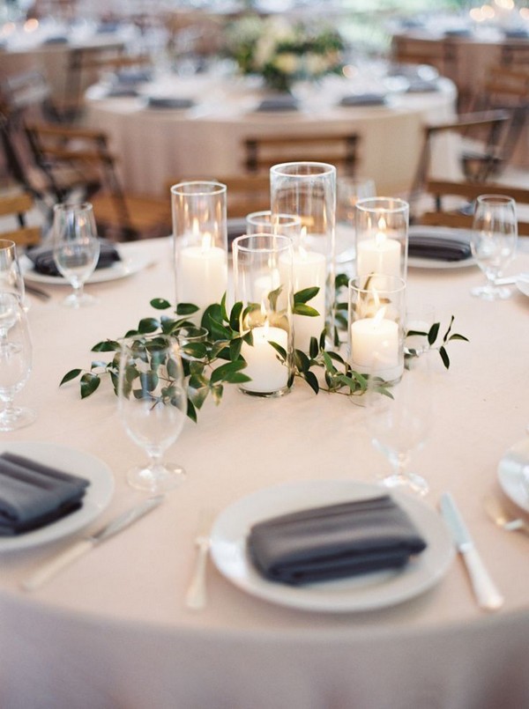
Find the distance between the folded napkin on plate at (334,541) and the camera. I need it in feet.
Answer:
5.0
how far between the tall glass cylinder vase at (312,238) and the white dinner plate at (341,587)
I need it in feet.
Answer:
2.4
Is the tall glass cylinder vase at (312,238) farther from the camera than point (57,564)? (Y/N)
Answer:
Y
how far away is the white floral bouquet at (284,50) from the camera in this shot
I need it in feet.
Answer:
15.2
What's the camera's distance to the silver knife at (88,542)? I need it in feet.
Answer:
5.3
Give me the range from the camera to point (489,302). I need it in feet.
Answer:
7.7
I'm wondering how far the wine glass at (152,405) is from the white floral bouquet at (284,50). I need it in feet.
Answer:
10.4
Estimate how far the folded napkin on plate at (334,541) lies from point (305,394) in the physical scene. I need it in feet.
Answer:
1.6
